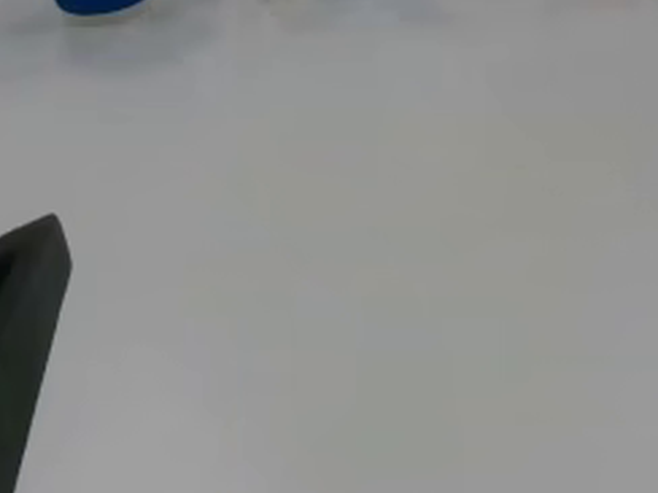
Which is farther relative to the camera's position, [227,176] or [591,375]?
[227,176]

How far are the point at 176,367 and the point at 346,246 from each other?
3.36 inches

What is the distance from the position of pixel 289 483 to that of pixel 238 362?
0.055 meters

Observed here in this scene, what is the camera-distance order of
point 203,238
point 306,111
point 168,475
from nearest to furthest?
point 168,475 → point 203,238 → point 306,111

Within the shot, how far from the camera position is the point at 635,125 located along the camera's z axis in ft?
1.294

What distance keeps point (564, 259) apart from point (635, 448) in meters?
0.088

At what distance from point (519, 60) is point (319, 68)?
0.335ft

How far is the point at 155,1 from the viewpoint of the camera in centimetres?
52.9

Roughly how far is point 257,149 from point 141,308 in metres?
0.107

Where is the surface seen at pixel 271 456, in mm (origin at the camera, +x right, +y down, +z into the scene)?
(-18, 66, 273)

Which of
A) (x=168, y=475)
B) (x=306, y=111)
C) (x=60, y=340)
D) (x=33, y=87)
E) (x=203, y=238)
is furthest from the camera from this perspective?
(x=33, y=87)

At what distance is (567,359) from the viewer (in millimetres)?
293

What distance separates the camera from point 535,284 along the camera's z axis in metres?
0.322

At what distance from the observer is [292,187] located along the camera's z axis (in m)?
0.379

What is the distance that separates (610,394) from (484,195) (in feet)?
0.370

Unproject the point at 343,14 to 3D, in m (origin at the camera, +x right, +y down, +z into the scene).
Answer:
(0.009, -0.131, 0.499)

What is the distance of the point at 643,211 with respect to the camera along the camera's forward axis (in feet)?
1.145

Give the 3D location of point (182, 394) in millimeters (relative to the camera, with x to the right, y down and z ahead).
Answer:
(-50, 51, 295)

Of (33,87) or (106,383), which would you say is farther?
(33,87)

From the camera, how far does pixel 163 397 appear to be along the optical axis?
0.295 metres

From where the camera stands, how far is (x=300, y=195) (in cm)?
37.5

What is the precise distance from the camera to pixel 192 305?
32.8cm

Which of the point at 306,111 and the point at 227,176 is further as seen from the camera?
the point at 306,111
